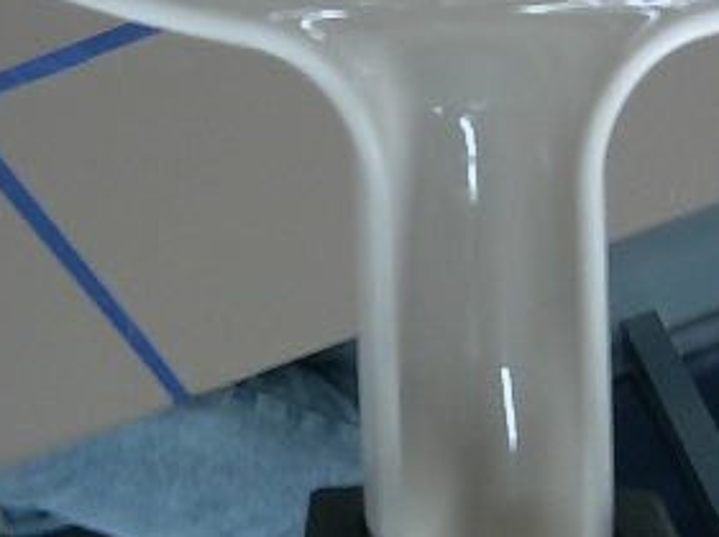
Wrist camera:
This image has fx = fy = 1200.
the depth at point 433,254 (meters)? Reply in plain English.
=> I'd say 0.144 metres.
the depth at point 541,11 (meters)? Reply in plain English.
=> I'd say 0.149 metres.
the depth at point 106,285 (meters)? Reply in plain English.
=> I'd say 0.565 metres.
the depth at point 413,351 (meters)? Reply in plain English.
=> I'd say 0.143 metres.
